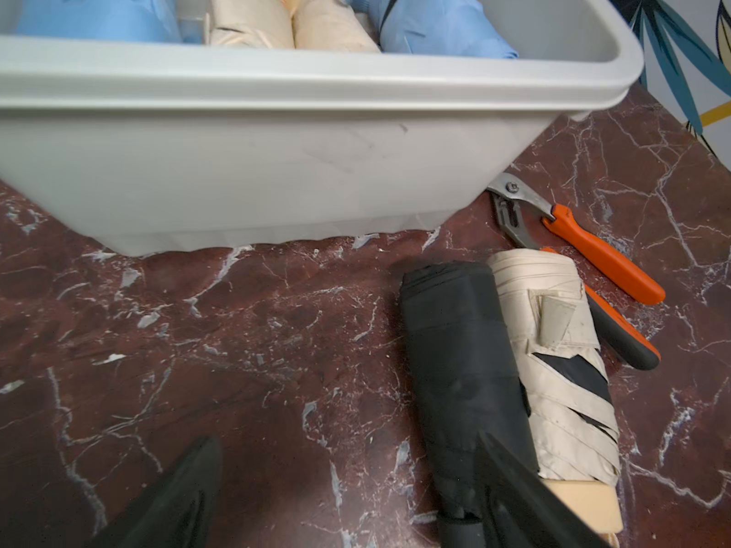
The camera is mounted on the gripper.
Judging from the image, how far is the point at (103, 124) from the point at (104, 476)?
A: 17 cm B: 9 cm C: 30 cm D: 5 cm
A
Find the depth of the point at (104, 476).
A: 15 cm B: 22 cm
A
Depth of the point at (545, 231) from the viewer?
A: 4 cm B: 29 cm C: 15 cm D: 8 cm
B
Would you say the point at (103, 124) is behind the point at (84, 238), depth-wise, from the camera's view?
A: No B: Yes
A
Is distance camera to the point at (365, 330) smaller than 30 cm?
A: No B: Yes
B
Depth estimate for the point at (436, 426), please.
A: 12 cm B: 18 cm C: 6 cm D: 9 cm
B
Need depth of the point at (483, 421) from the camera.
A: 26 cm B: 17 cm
B
